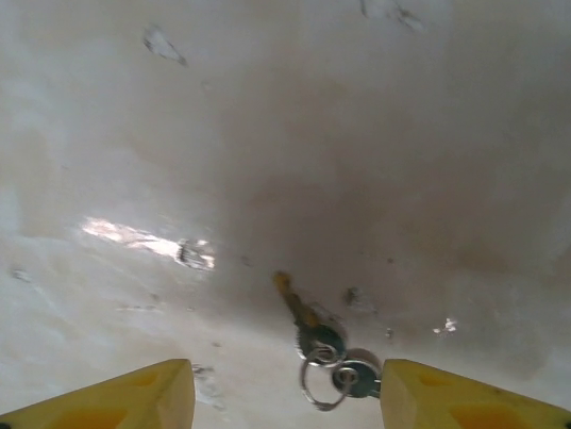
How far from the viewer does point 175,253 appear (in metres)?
0.12

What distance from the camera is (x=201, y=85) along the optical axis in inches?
4.04

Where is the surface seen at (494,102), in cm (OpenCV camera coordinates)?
(4.7, -2.5, 9.4)

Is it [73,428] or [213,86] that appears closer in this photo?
[73,428]

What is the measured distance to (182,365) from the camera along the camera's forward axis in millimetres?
86

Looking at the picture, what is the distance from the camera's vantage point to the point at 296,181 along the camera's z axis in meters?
0.10

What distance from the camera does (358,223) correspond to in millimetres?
106

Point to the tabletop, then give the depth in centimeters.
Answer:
(104, 121), 10.9 centimeters

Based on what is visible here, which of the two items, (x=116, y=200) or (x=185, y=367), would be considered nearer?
(x=185, y=367)

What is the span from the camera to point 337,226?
0.11 metres

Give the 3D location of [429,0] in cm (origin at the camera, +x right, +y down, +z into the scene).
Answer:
(3.1, -4.6, 9.1)

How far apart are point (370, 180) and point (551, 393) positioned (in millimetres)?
76

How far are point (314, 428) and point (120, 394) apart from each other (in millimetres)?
71

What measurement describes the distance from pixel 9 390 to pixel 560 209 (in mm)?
173

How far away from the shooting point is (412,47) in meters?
0.09

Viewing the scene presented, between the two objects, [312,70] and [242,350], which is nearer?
[312,70]

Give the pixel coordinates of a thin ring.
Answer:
(315, 385)

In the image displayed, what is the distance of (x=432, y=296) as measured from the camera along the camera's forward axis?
0.11 meters

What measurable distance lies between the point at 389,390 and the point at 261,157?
6.1 centimetres
